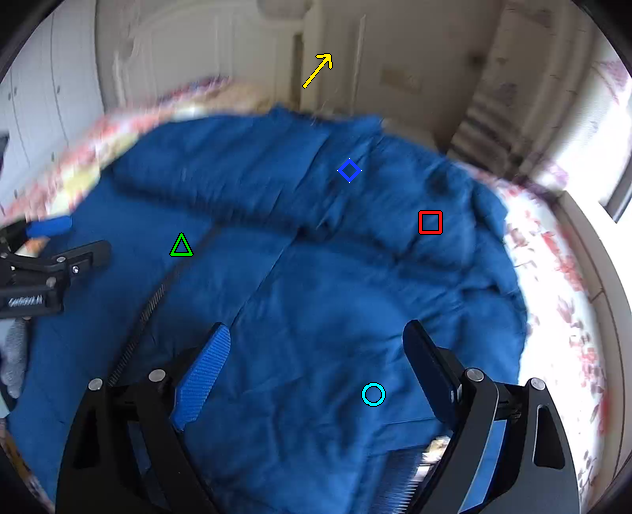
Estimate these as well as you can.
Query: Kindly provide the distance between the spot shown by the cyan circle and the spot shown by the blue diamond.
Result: 6.3in
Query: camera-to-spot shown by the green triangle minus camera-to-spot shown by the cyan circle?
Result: 2.2in
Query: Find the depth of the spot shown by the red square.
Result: 6.1in
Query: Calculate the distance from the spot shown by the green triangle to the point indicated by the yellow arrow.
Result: 41.7in
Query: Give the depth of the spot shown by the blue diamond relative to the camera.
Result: 7.2in
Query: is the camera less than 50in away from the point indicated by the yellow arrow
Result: yes
